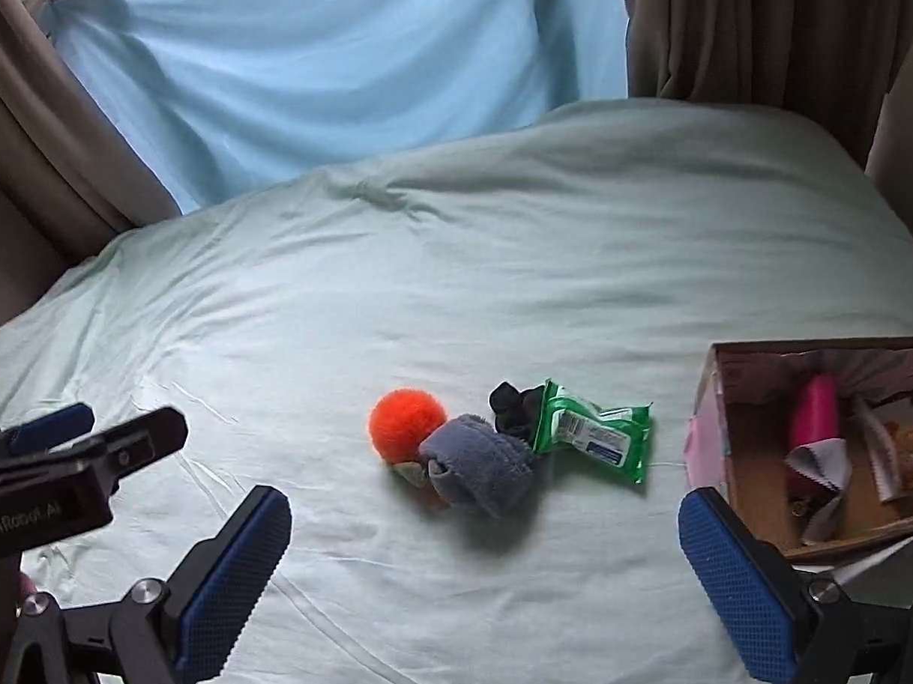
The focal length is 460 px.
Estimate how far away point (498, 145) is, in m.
0.631
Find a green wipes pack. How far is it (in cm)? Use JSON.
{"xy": [612, 437], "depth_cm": 38.5}
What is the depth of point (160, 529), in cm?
45.5
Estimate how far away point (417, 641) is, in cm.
35.0
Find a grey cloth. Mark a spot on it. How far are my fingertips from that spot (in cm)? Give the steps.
Where the fingertips would meet: at (484, 489), depth ≈ 12.9 cm
Grey cloth: at (474, 464), depth ≈ 36.0 cm
Forward = object depth - fingertip depth = 36.0 - 12.9 = 23.1 cm
Right of the fingertips ≈ -0.6 cm
Down from the fingertips ≈ 4.4 cm
Distance = sqrt(forward^2 + right^2 + down^2) = sqrt(23.1^2 + (-0.6)^2 + 4.4^2) = 23.5 cm
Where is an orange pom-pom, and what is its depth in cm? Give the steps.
Pixel: (403, 416)
Opposite edges: (379, 453), (426, 392)
Apparent span = sqrt((426 - 379)^2 + (453 - 392)^2) = 77 px
Real span ≈ 7.1 cm
Depth = focal length * real span / apparent span = 460 * 7.1 / 77 = 42.4 cm
